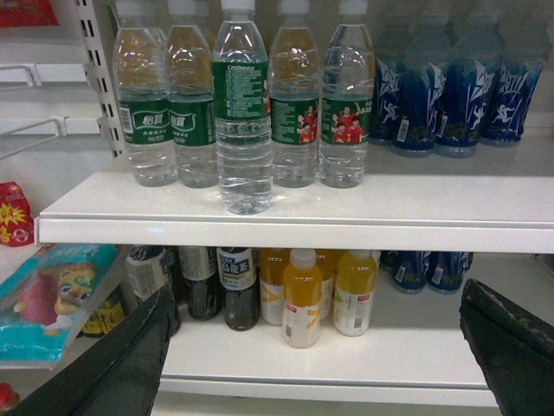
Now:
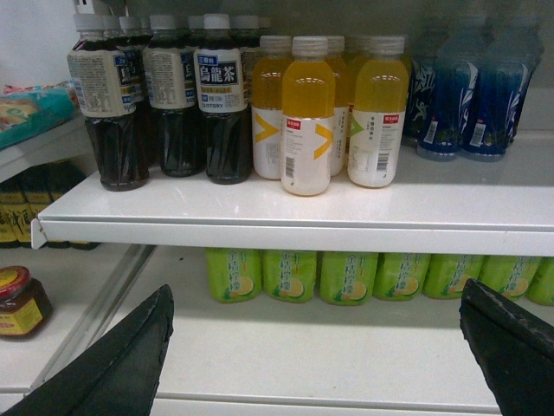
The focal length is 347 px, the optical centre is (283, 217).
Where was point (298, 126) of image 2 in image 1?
[294, 311]
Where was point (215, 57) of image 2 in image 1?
[233, 260]
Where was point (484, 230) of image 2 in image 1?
[428, 387]
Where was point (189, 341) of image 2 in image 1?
out of view
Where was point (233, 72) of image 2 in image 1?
[246, 266]
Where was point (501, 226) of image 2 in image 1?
[440, 385]
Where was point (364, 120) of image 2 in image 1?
[343, 297]
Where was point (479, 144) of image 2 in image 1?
[437, 282]
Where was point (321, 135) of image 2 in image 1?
[311, 315]
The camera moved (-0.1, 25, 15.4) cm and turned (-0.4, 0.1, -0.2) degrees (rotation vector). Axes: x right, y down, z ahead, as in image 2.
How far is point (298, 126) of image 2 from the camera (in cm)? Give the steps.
Match in image 1: (294, 311)
Lens distortion: small
Corrected for the turn = (294, 311) rotated by (0.4, -0.1, 0.2) degrees = (293, 308)
Disparity in y = 308 − 126 = 182 px
Pixels from centre = 308 − 217 = 91 px
Depth = (focal length × move down − pixels from centre × move ahead) ÷ disparity = (347 × 25 − 91 × 15.4) ÷ 182 = (8675 − 1401.4) ÷ 182 = 7273.6 ÷ 182 = 40.0 cm
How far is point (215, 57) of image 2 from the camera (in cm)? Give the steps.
Match in image 1: (233, 260)
Lens distortion: small
Corrected for the turn = (233, 260) rotated by (0.4, -0.1, 0.2) degrees = (232, 257)
Disparity in y = 257 − 57 = 200 px
Pixels from centre = 257 − 217 = 40 px
Depth = (focal length × move down − pixels from centre × move ahead) ÷ disparity = (347 × 25 − 40 × 15.4) ÷ 200 = (8675 − 616) ÷ 200 = 8059 ÷ 200 = 40.3 cm
